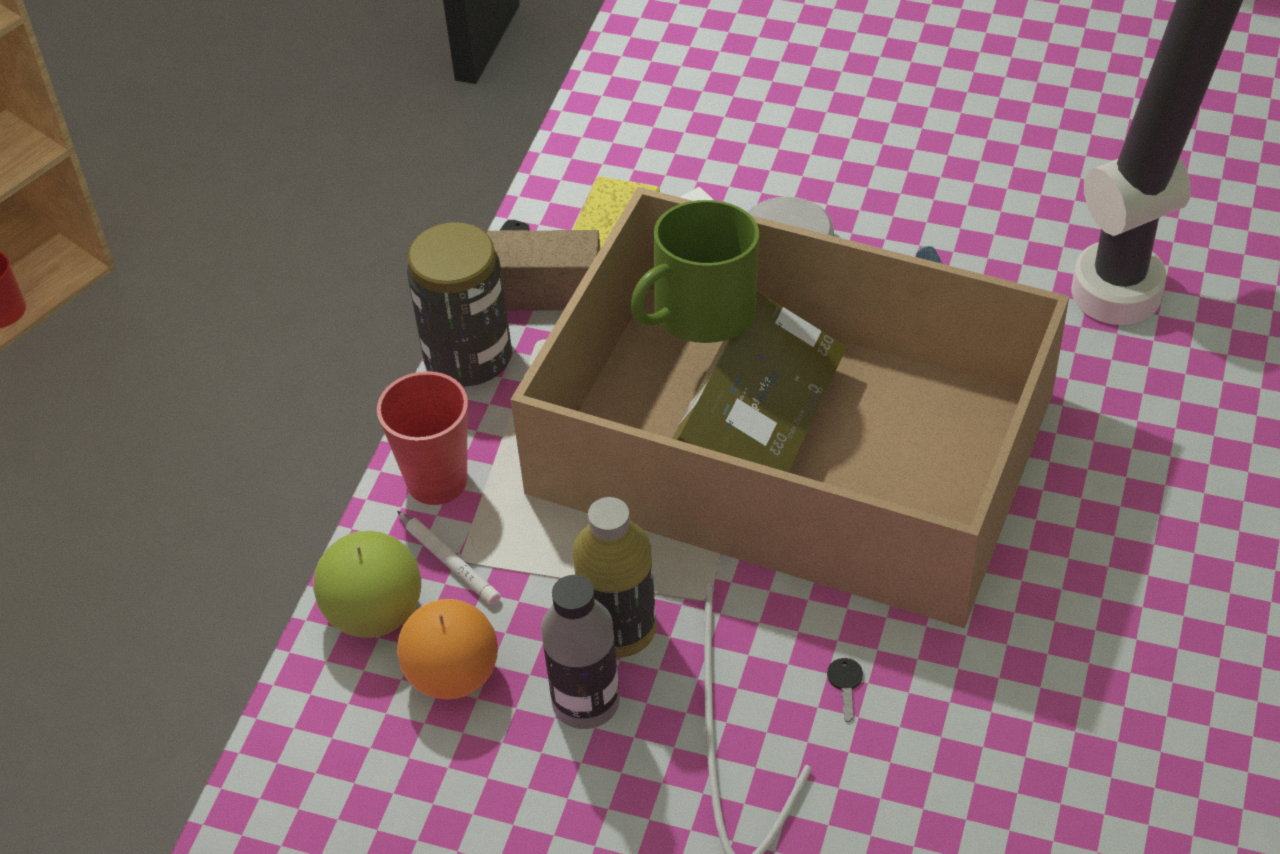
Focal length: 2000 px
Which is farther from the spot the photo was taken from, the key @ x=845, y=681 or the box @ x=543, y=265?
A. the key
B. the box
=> B.
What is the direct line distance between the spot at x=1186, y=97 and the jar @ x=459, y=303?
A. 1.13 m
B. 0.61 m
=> B.
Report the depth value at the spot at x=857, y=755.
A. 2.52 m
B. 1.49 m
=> B.
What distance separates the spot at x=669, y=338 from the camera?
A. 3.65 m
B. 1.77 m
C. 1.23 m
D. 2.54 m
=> B.
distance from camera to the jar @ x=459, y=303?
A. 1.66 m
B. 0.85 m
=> A.
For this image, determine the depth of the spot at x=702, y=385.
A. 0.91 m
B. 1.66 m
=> B.
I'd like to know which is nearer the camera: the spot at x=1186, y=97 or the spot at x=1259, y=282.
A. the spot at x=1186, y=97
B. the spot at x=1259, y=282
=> A.
